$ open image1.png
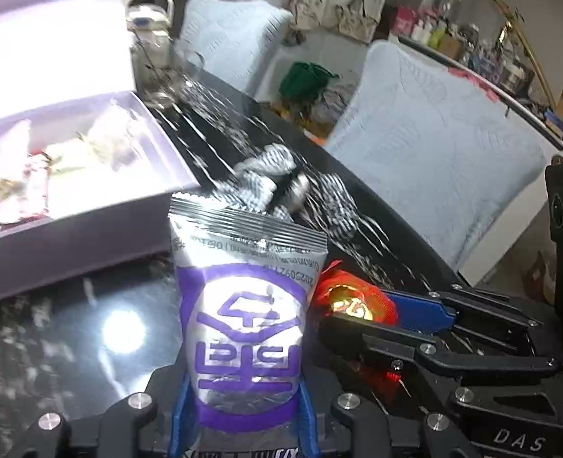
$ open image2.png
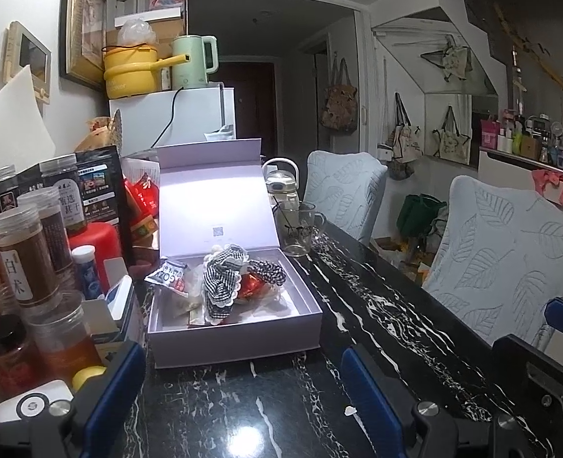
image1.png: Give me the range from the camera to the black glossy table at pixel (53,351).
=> Roughly 146 millimeters from the viewpoint.
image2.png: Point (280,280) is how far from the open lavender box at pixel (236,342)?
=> Straight line: 135 millimeters.
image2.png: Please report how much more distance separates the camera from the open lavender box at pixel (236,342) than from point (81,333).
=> by 82 millimeters
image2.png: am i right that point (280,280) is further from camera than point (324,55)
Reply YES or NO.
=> NO
